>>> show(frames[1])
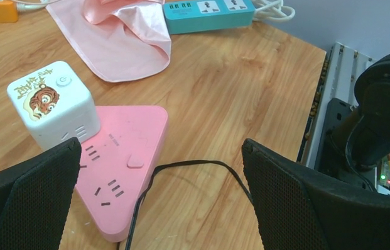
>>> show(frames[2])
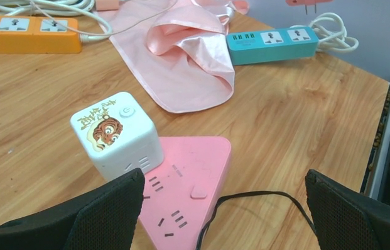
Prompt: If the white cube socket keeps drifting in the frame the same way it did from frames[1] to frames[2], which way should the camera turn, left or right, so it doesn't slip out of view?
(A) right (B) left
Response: A

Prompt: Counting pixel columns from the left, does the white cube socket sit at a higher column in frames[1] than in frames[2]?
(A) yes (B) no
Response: B

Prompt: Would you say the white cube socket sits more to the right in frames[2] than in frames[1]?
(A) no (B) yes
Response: B

